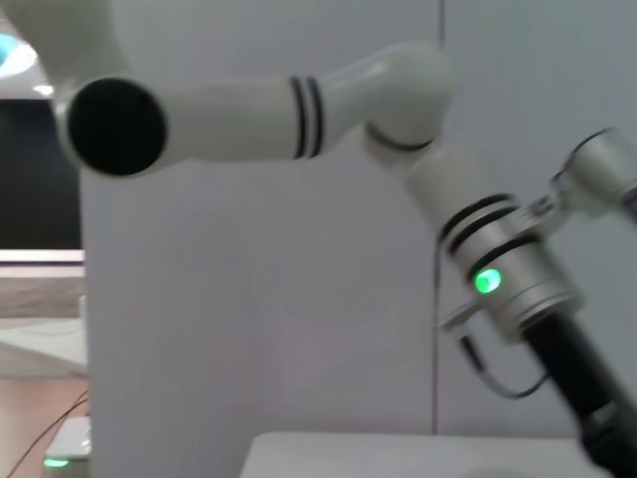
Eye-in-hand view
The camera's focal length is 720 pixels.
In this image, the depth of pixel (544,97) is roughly 75.4 cm.
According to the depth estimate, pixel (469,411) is 77.5 cm from the camera.
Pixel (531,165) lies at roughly 75.9 cm from the camera.
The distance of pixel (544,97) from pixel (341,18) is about 22.3 cm.
